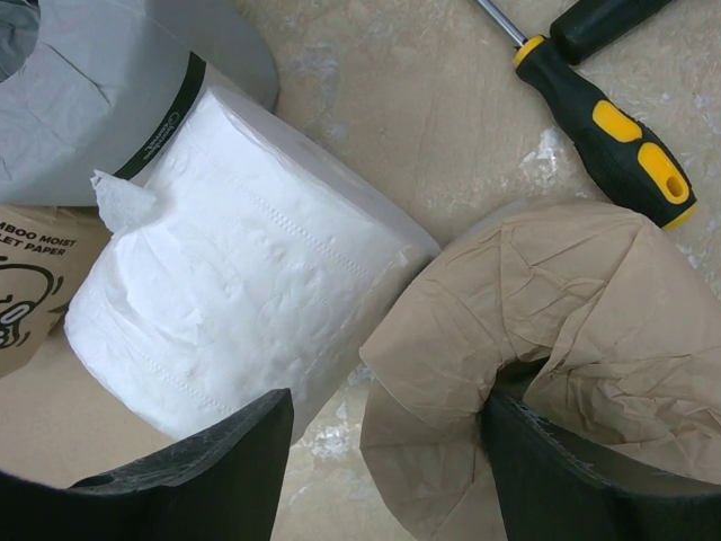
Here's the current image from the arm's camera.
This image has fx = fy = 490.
distance from point (304,312) to point (124,47), in cm? Tell me briefly.
Just about 9.9 centimetres.
How far are point (37,102) and point (426,511) from each other, in cm? Tell me briefly.
Just about 17.4 centimetres.
Quick one: depth of point (311,205), in cm? Tell me briefly.
That's 14.9 centimetres.
Give me the range from the camera to point (710,114). In cm, please. Tell me briefly.
I'd say 21.0 centimetres.
How far from the camera would you say point (37,102) is, in cm? Tell me briefly.
Close to 15.9 centimetres.
Which is the more distant of point (175,488) and point (304,312)? Tell me briefly.
That would be point (304,312).
